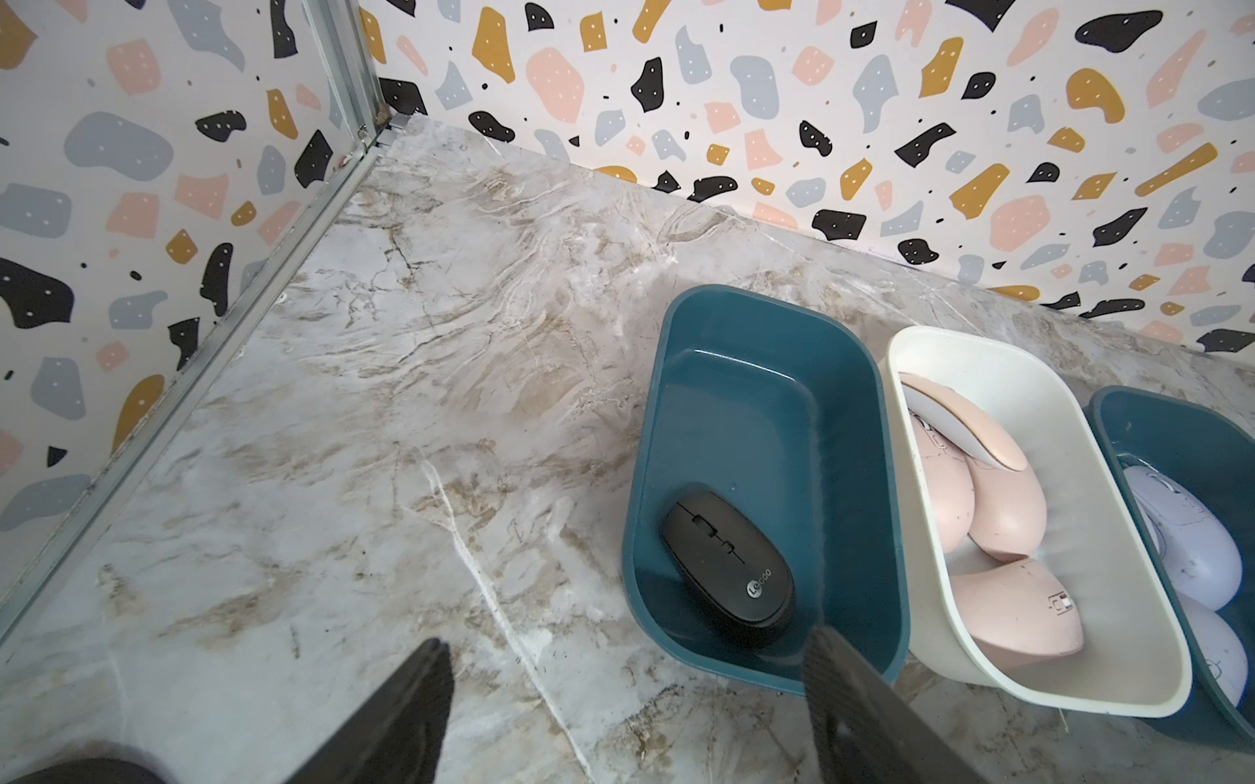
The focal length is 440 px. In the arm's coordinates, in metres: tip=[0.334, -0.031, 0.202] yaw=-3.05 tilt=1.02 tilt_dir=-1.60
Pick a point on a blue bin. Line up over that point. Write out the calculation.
Blue bin: at (765, 415)
Spot straight below the gripper: (559, 676)
Gap right in the image ~ 0.155 m
Gap up in the image ~ 0.172 m
Image right, in the arm's axes = (cos(yaw), sin(yaw)) = (cos(-3.05), sin(-3.05)) = (-0.996, -0.091)
Image up, in the arm's axes = (-sin(yaw), cos(yaw)) = (0.091, -0.996)
Move = gap right * image right + gap up * image up = 0.155 * (-0.996, -0.091) + 0.172 * (0.091, -0.996) = (-0.139, -0.185) m
Target = tip + move = (0.334, -0.031) + (-0.139, -0.185) = (0.195, -0.216) m
Distance to move = sqrt((-0.139)**2 + (-0.185)**2) = 0.231 m
Already lined up (within 0.02 m)? 0.231 >= 0.02, so no
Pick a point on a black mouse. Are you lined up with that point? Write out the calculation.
Black mouse: at (734, 567)
Spot straight below the gripper: (559, 676)
Gap right in the image ~ 0.103 m
Gap up in the image ~ 0.054 m
Image right, in the arm's axes = (cos(yaw), sin(yaw)) = (cos(-3.05), sin(-3.05)) = (-0.996, -0.091)
Image up, in the arm's axes = (-sin(yaw), cos(yaw)) = (0.091, -0.996)
Move = gap right * image right + gap up * image up = 0.103 * (-0.996, -0.091) + 0.054 * (0.091, -0.996) = (-0.098, -0.063) m
Target = tip + move = (0.334, -0.031) + (-0.098, -0.063) = (0.236, -0.094) m
Distance to move = sqrt((-0.098)**2 + (-0.063)**2) = 0.117 m
Lined up (within 0.02 m)? 0.117 >= 0.02, so no
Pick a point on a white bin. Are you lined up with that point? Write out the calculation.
White bin: at (1131, 676)
Spot straight below the gripper: (559, 676)
Gap right in the image ~ 0.348 m
Gap up in the image ~ -0.003 m
Image right, in the arm's axes = (cos(yaw), sin(yaw)) = (cos(-3.05), sin(-3.05)) = (-0.996, -0.091)
Image up, in the arm's axes = (-sin(yaw), cos(yaw)) = (0.091, -0.996)
Move = gap right * image right + gap up * image up = 0.348 * (-0.996, -0.091) + (-0.003) * (0.091, -0.996) = (-0.347, -0.029) m
Target = tip + move = (0.334, -0.031) + (-0.347, -0.029) = (-0.013, -0.060) m
Distance to move = sqrt((-0.347)**2 + (-0.029)**2) = 0.348 m
Lined up (within 0.02 m)? 0.348 >= 0.02, so no
